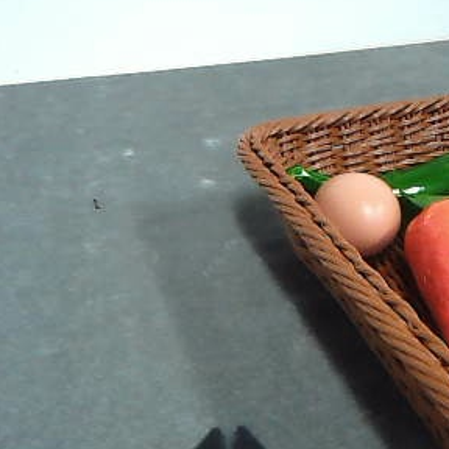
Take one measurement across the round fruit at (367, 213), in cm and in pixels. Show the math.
Real size: about 4.5 cm
Edges: (332, 178), (394, 239)
Apparent size = sqrt((394 - 332)^2 + (239 - 178)^2) = 87 px
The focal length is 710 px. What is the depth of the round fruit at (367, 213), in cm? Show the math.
Depth = focal length * real size / apparent size = 710 * 4.5 / 87 = 36.7 cm
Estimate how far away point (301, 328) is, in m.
0.346
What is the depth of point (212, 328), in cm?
34.9
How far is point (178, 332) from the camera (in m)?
0.347
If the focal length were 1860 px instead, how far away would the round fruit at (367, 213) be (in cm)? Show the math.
Depth = focal length * real size / apparent size = 1860 * 4.5 / 87 = 96.2 cm
